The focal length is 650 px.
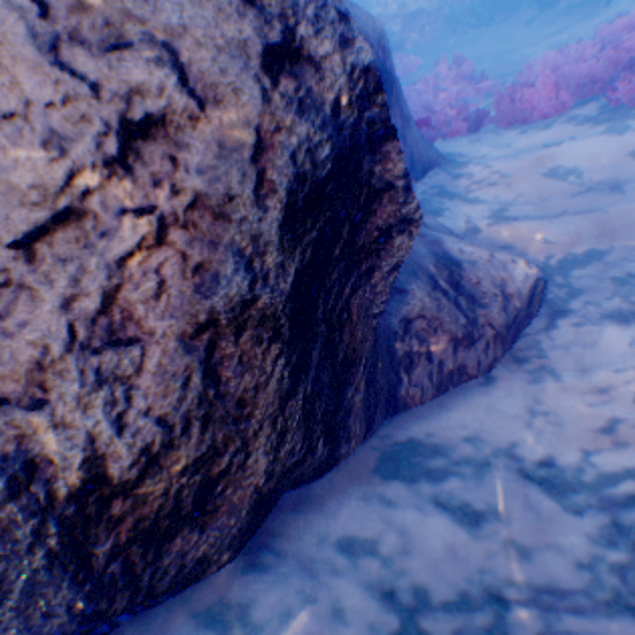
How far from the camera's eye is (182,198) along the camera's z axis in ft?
7.50

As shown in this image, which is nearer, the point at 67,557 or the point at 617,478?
the point at 67,557

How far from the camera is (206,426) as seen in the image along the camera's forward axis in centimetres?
247

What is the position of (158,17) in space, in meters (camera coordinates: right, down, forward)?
(-0.55, -1.04, 2.26)

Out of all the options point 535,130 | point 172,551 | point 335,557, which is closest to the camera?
point 172,551

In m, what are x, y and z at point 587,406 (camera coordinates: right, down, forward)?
(1.86, 0.61, 4.36)

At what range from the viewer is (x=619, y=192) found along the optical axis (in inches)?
254

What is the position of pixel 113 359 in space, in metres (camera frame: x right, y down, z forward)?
(-0.70, 0.15, 2.26)

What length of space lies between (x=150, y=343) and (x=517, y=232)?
477 centimetres

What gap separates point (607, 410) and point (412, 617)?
2.20 meters

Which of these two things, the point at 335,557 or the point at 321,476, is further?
the point at 321,476

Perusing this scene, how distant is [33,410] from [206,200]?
0.94m

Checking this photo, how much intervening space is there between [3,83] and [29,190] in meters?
0.35

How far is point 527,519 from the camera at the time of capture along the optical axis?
11.6 ft

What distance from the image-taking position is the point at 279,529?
11.0 feet

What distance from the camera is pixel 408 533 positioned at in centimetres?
337

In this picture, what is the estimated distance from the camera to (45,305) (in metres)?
2.24

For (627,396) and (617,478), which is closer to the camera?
(617,478)

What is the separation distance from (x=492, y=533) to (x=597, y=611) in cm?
61

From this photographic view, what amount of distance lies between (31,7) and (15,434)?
4.77 ft

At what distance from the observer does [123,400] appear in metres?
2.26

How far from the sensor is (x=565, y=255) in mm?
5841

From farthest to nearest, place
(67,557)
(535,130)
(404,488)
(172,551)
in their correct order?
(535,130), (404,488), (172,551), (67,557)
